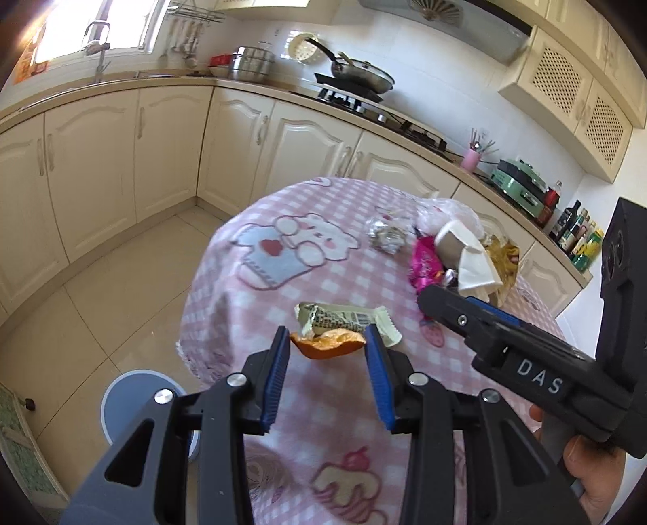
What's the depth of pixel x=166, y=387 in this frame, in centimetres? A rough figure will do. Number only. -> 45
Estimate depth: pixel x=316, y=263. Report lengths in centimetres. A rough figure will do. Number only. -> 21
How far is pixel x=410, y=125 from where the picture was taken, in centimetres? A rough figure will do. Number only. -> 101
What depth does the camera see pixel x=358, y=358 at, in centimetres? A rough figure will do. Number only. -> 15
Distance from pixel x=358, y=358 to pixel x=166, y=387, in centimetres? A rough figure will do. Number only. -> 54
